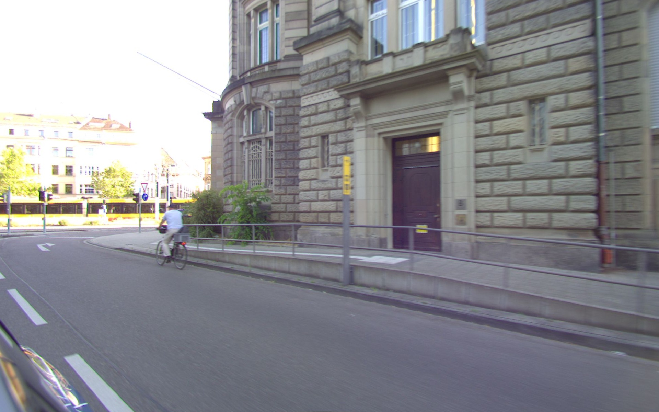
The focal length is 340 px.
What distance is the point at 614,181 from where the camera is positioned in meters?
7.31

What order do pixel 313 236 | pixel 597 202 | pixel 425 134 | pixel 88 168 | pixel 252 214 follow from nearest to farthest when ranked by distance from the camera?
1. pixel 597 202
2. pixel 425 134
3. pixel 313 236
4. pixel 252 214
5. pixel 88 168

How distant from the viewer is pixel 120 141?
67.2 m

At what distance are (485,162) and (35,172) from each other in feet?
278

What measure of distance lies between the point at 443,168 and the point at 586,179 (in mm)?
3196

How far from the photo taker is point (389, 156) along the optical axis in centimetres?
1010

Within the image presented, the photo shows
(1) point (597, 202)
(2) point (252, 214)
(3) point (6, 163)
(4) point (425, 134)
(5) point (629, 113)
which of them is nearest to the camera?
(1) point (597, 202)

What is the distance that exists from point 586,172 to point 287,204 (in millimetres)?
9625

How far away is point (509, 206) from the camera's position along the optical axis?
25.0 ft

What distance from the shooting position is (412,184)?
976 centimetres

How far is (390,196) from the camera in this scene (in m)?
10.00

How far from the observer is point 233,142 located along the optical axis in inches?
613

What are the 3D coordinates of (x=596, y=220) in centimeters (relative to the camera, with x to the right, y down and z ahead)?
(530, 30, 667)

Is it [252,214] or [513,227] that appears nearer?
[513,227]

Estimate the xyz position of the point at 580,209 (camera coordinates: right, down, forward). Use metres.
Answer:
(5.16, 0.09, 6.92)

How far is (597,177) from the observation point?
6.70 metres

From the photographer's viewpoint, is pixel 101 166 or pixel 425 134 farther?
pixel 101 166

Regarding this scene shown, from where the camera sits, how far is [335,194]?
10492mm

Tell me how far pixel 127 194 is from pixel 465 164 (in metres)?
65.5

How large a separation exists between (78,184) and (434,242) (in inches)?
2908

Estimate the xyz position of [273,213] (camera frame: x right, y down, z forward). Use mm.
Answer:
(-2055, 338, 13860)

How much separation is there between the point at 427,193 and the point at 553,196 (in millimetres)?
3037

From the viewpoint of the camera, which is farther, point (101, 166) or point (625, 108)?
point (101, 166)
